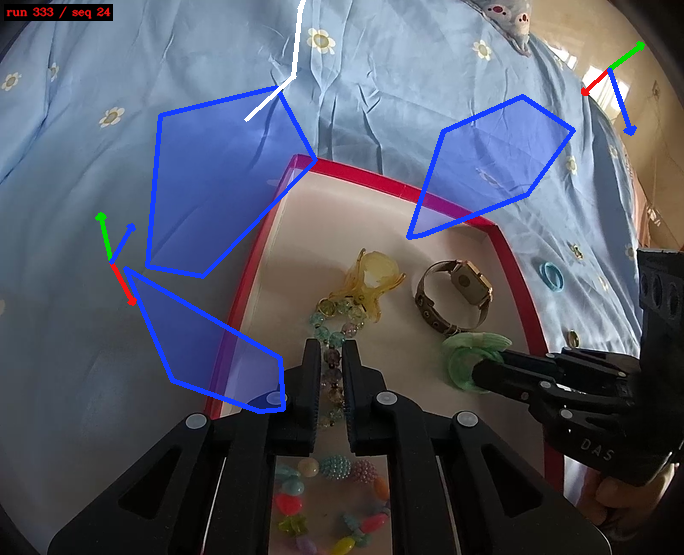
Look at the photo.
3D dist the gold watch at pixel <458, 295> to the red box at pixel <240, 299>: 15.7 cm.
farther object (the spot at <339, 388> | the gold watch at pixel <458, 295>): The gold watch at pixel <458, 295>.
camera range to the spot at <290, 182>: 20.0 cm.
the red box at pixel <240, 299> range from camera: 11.3 cm.
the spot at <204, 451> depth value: 5.5 cm.
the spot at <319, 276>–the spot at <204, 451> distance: 12.3 cm.
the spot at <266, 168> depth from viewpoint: 23.6 cm.
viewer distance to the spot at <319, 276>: 16.4 cm.
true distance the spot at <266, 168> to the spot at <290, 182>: 5.7 cm.
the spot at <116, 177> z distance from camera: 18.4 cm.
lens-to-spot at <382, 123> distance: 32.5 cm.
